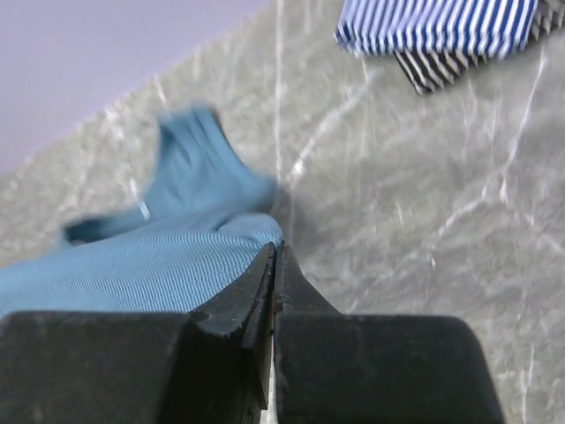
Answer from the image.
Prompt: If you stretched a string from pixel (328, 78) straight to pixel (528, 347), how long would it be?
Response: approx 34.9 cm

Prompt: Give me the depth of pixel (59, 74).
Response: Somewhere near 54.4 cm.

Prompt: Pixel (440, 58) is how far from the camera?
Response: Close to 34.4 cm.

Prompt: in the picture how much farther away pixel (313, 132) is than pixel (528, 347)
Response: 13.6 cm.

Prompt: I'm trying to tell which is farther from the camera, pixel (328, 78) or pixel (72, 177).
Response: Pixel (72, 177).

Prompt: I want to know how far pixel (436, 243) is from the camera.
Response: About 33.6 cm from the camera.

